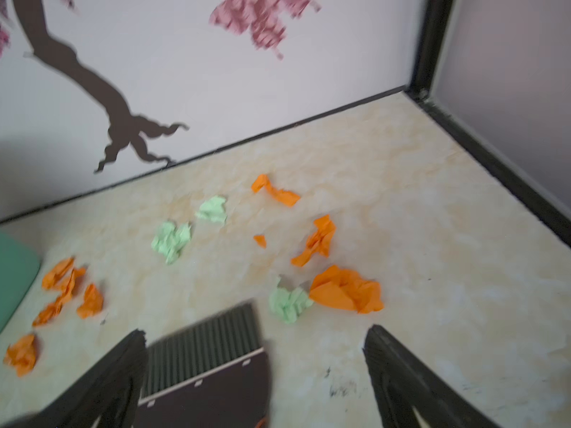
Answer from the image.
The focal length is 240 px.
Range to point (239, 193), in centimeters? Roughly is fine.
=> 41
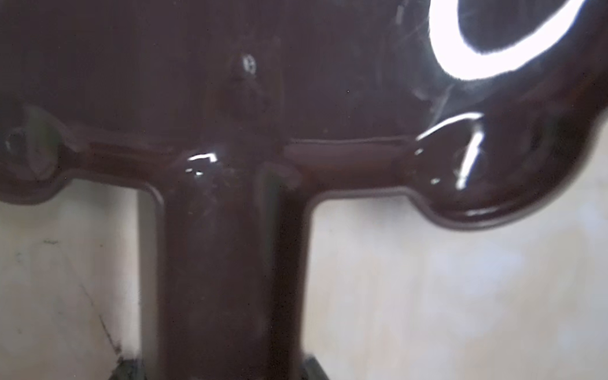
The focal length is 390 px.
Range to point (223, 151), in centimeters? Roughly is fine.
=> 8
